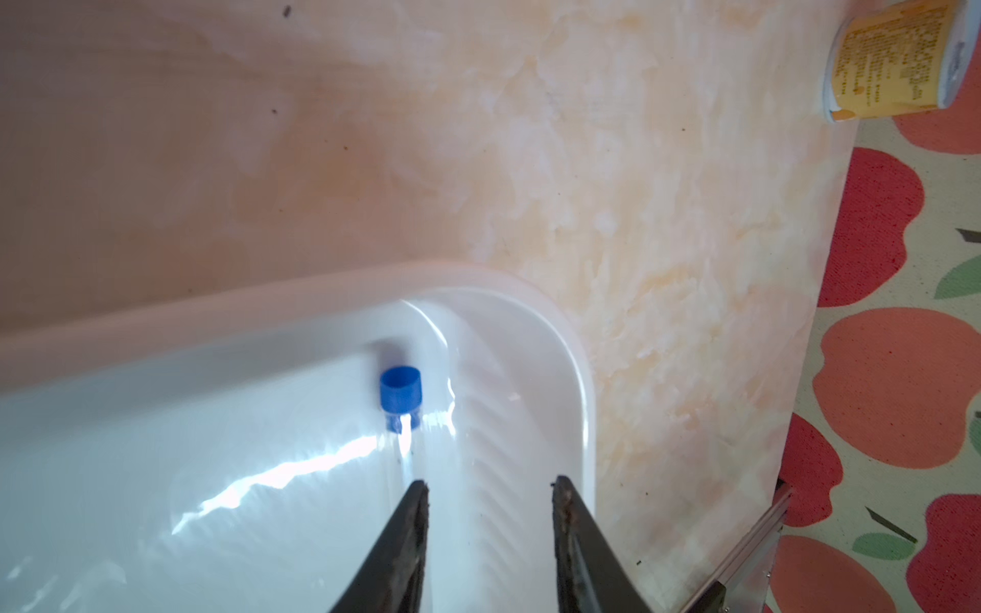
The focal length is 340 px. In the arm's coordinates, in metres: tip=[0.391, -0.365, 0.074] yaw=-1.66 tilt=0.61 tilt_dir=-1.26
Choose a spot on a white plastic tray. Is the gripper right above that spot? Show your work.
White plastic tray: at (192, 458)
Where the gripper would land: (415, 409)
Gap right in the image: about -0.069 m
Gap up in the image: about 0.006 m (measured in the arm's xy plane; from this camera angle, the point appears below the landing spot)
Image right, in the arm's axes = (cos(yaw), sin(yaw)) = (cos(-1.66), sin(-1.66)) = (-0.089, -0.996)
Image up, in the arm's axes = (-sin(yaw), cos(yaw)) = (0.996, -0.089)
Move = gap right * image right + gap up * image up = -0.069 * (-0.089, -0.996) + 0.006 * (0.996, -0.089) = (0.012, 0.068) m
Goal = tip + move = (0.391, -0.365) + (0.012, 0.068) = (0.403, -0.297) m
Length of the move = sqrt(0.012^2 + 0.068^2) = 0.069 m
Lined up (within 0.02 m)? 0.069 >= 0.02, so no
